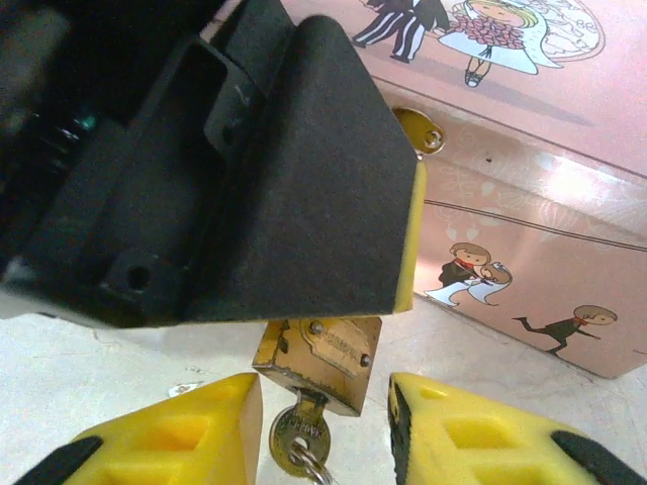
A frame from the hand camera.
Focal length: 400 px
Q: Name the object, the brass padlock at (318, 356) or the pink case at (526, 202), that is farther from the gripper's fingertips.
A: The pink case.
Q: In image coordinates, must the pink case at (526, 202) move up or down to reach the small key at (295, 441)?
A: Down.
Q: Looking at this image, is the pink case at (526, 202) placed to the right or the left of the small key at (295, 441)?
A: Right.
